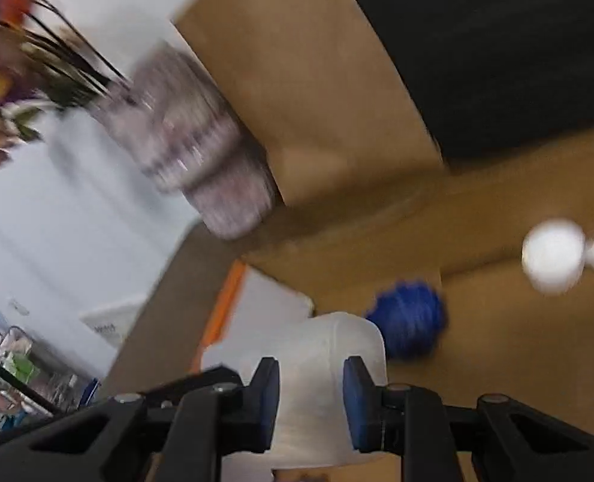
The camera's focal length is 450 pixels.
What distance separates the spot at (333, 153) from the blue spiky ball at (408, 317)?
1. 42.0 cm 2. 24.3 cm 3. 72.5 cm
2

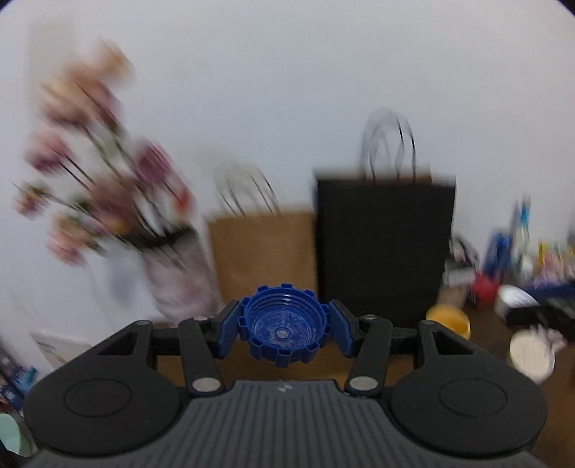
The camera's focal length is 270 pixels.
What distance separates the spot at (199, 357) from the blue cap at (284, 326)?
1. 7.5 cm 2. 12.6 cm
1

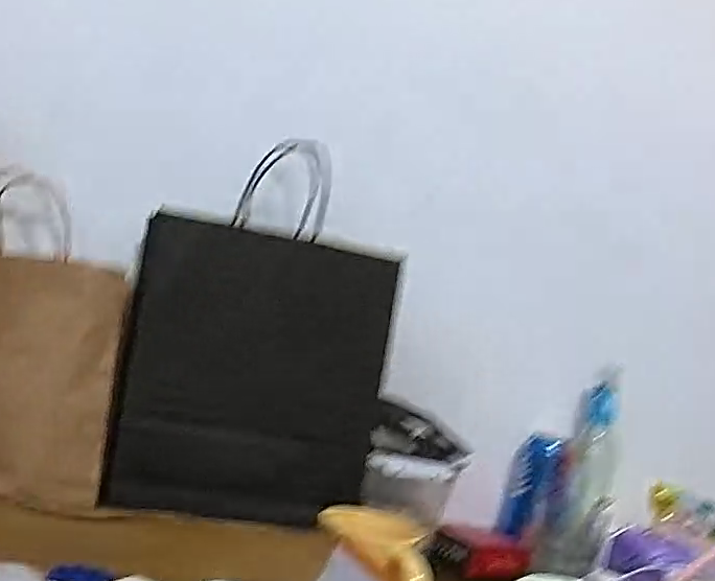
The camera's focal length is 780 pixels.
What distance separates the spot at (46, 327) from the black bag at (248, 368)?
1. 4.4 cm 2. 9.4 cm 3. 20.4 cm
3

